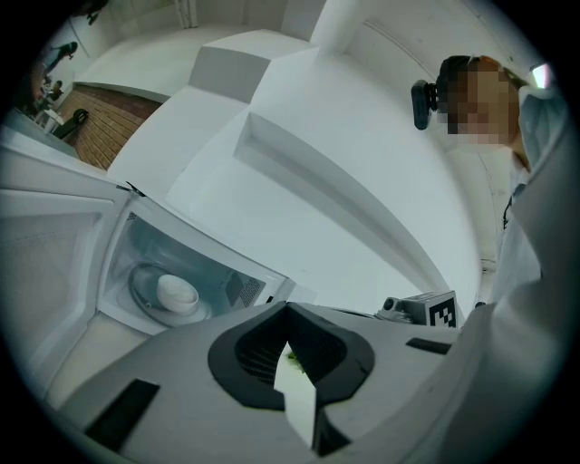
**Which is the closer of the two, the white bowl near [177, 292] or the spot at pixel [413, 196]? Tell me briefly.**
Going with the white bowl near [177, 292].

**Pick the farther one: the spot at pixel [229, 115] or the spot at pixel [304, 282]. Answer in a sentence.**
It would be the spot at pixel [304, 282].

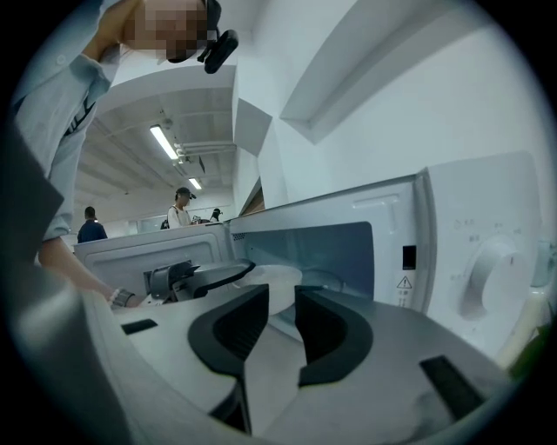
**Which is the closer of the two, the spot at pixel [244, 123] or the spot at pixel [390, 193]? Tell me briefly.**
Going with the spot at pixel [390, 193].

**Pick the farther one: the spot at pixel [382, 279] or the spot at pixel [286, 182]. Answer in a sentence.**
It would be the spot at pixel [286, 182].

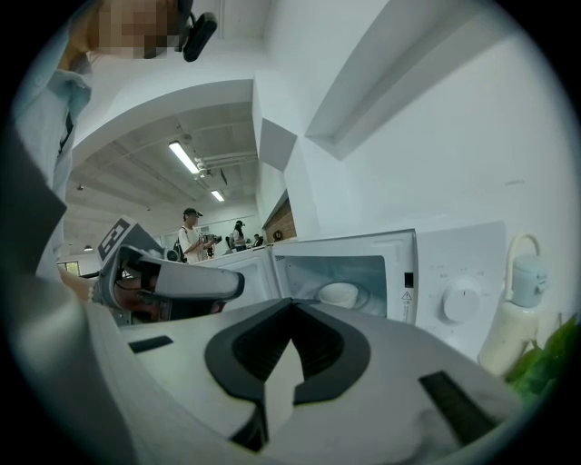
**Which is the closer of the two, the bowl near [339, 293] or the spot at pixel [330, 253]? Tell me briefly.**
Going with the spot at pixel [330, 253].

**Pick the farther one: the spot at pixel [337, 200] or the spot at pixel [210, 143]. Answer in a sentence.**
It would be the spot at pixel [210, 143].

